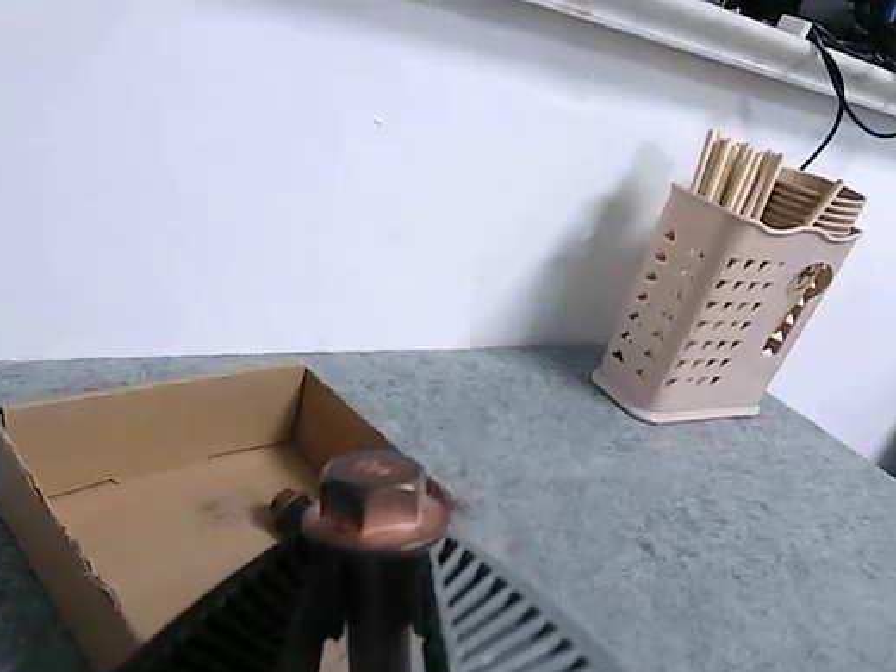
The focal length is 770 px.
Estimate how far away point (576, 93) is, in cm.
51.2
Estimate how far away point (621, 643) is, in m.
0.36
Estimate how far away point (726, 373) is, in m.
0.58
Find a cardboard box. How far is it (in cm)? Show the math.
Pixel: (135, 491)
Endpoints: (30, 559), (278, 368)
Size in pixels = sqrt((278 - 30)**2 + (559 - 368)**2) = 313 px
True size ~ 14.5 cm
Distance from the camera = focal length * true size / size in pixels = 770 * 14.5 / 313 = 35.7 cm
